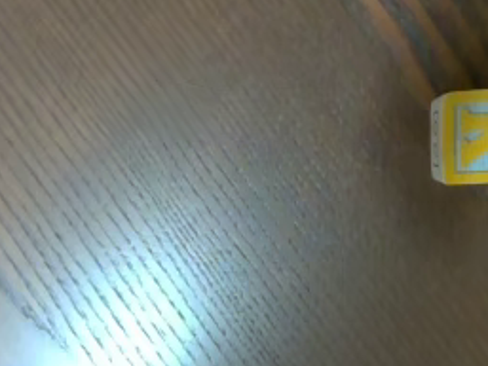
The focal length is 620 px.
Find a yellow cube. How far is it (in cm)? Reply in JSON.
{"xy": [481, 118], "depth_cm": 19.8}
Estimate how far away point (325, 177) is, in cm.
24.1
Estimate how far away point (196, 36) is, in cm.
24.3
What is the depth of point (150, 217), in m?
0.26
